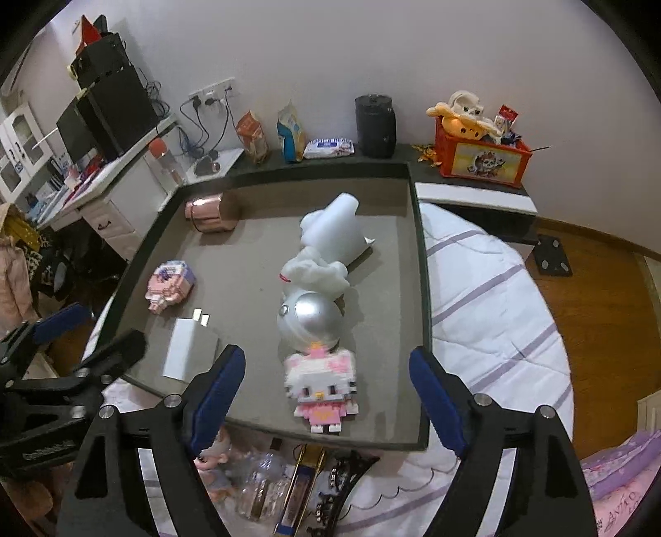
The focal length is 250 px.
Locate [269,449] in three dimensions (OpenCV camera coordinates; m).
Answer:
(-0.041, 0.121, 0.153)

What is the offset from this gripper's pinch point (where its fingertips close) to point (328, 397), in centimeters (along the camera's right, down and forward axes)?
(0.1, 3.3, 1.7)

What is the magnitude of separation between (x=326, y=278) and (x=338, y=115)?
0.938 meters

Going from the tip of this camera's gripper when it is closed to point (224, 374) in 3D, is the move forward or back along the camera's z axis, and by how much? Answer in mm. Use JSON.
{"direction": "back", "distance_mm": 40}

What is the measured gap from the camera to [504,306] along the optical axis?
18.1cm

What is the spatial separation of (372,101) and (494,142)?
437mm

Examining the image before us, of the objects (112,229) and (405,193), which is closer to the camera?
(405,193)

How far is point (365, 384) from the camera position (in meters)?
0.172

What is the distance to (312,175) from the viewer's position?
245 millimetres

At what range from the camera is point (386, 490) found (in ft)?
0.423

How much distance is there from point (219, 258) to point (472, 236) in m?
0.270

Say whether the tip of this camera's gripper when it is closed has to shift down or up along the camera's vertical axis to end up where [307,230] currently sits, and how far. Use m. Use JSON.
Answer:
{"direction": "up", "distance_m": 0.080}

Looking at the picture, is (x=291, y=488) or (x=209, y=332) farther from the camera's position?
(x=209, y=332)

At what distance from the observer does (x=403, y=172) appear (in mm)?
224

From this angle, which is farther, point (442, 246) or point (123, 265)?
point (123, 265)

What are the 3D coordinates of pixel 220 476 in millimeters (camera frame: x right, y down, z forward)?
(-73, 135, 128)

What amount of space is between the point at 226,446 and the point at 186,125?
1294 millimetres

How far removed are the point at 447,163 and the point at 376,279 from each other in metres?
0.732

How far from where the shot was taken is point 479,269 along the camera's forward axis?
0.668ft

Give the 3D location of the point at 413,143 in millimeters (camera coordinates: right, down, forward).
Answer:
(363, -574, 892)

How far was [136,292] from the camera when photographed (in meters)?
0.219

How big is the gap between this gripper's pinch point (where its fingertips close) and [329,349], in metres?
0.042

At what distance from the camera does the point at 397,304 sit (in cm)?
20.2

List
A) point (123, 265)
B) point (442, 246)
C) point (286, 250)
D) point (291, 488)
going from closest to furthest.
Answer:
point (291, 488), point (442, 246), point (286, 250), point (123, 265)

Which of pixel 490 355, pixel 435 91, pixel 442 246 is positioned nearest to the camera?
pixel 490 355

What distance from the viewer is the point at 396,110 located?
0.783 meters

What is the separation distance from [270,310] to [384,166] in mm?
172
